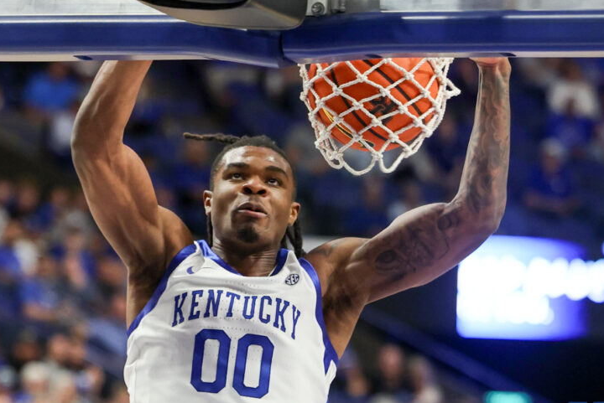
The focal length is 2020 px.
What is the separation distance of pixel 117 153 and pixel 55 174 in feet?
35.4

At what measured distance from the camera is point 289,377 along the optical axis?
5.33 m

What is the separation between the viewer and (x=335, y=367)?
5.72m

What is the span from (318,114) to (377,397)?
29.5ft

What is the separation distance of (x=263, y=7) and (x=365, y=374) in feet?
36.6

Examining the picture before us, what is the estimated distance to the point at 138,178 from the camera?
5508 millimetres

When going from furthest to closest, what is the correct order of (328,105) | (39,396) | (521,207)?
(521,207)
(39,396)
(328,105)

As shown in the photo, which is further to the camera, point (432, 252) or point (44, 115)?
point (44, 115)

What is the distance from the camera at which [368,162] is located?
1461 centimetres

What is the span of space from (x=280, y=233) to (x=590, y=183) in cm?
1004

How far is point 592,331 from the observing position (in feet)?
48.9

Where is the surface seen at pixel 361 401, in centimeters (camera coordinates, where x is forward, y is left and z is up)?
(1424, -42, -141)

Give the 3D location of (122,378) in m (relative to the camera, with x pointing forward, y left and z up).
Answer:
(13.88, 1.24, -1.22)

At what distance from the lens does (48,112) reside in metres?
16.1

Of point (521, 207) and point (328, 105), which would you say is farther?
point (521, 207)

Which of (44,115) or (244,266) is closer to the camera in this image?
(244,266)

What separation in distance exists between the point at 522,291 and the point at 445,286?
1.88 ft

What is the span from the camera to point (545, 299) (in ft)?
49.2

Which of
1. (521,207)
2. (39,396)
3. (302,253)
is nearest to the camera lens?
(302,253)

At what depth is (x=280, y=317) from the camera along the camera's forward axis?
5.45 meters

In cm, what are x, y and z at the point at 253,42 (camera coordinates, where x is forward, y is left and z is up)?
(405, 10, 32)

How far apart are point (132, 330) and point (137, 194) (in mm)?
373

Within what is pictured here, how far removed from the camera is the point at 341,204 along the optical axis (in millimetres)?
15334
